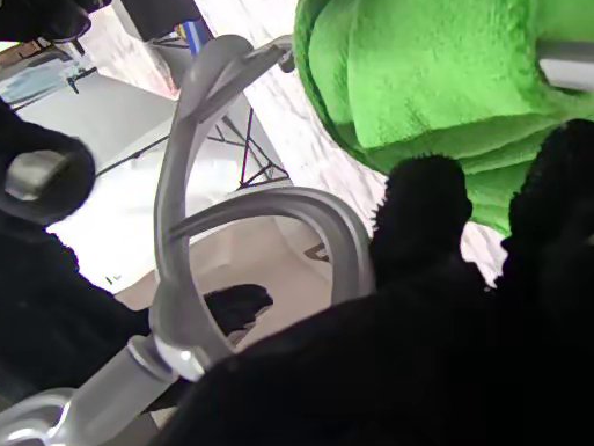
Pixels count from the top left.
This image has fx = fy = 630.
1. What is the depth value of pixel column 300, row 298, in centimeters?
From the viewpoint of this photo, pixel column 300, row 298 is 90 centimeters away.
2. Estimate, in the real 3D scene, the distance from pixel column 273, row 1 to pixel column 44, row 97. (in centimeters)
Straight-line distance, pixel column 273, row 1 to pixel column 44, row 97: 314 centimeters.
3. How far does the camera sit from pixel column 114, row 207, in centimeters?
The distance from the camera to pixel column 114, row 207 is 375 centimeters.
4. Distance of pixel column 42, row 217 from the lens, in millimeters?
Pixel column 42, row 217 lies at roughly 203 millimeters from the camera.
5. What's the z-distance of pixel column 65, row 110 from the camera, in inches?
Pixel column 65, row 110 sits 140 inches from the camera.
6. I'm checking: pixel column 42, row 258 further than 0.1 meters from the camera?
yep
